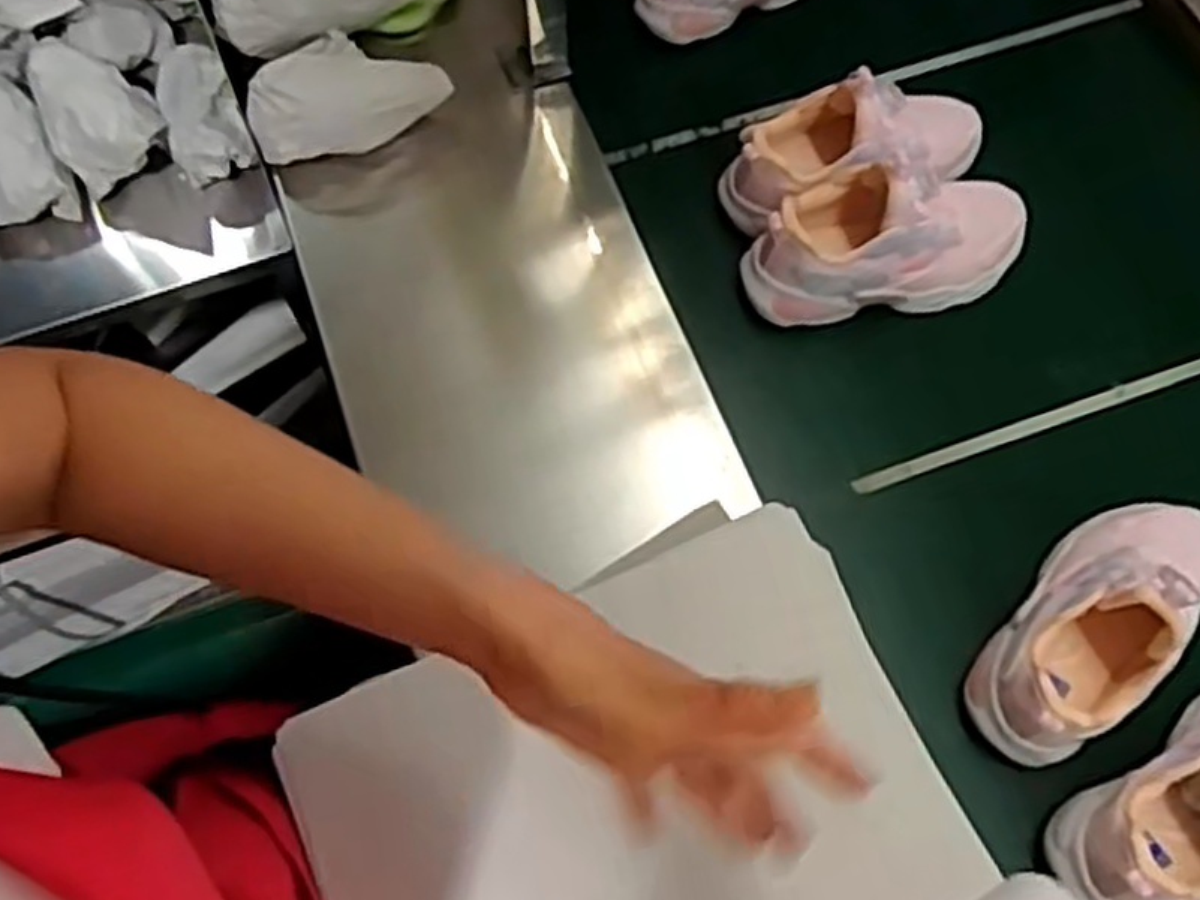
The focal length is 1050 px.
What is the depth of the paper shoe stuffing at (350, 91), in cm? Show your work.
Edge pixels: (262, 155), (445, 70)
Real size ≈ 14.9 cm
Apparent size = √((445 - 262)² + (155 - 70)²) = 202 px
Depth = focal length · real size / apparent size = 1050 · 14.9 / 202 = 77.5 cm
